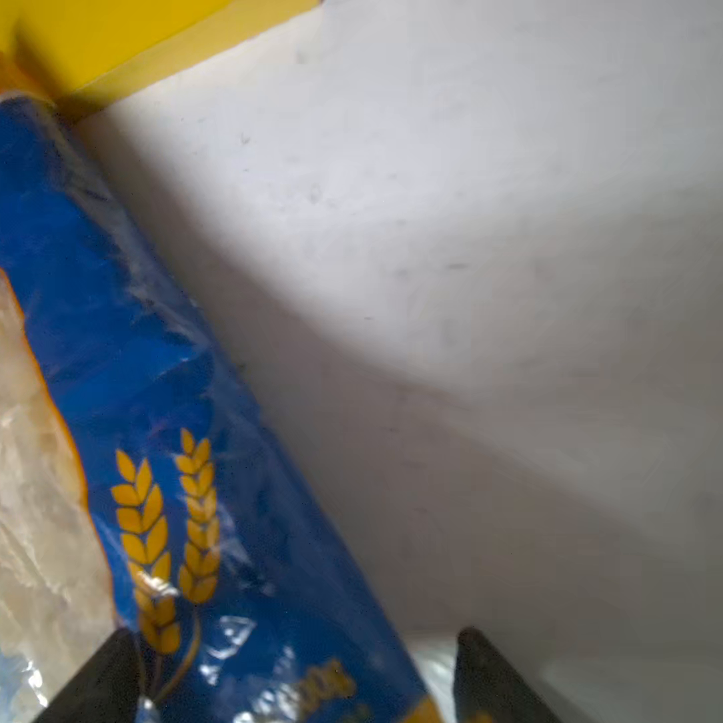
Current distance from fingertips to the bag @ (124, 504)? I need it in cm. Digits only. 4.8
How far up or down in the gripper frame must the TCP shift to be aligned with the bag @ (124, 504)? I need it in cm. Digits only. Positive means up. 2.5
